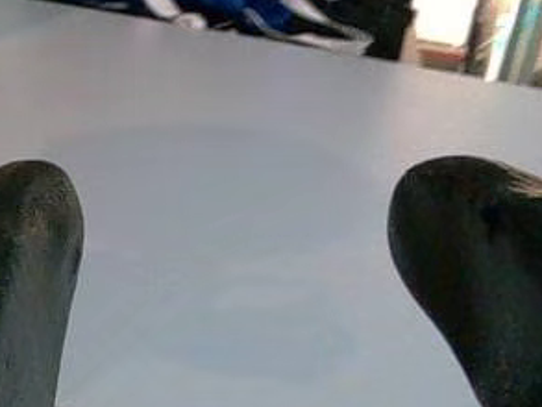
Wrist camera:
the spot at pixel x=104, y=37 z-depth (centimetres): 82.0
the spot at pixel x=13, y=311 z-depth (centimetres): 6.9
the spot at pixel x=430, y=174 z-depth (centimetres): 9.7
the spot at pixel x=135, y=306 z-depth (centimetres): 34.7
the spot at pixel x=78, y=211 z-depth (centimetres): 10.7
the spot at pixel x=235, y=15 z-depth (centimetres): 104.0
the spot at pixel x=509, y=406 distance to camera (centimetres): 8.3
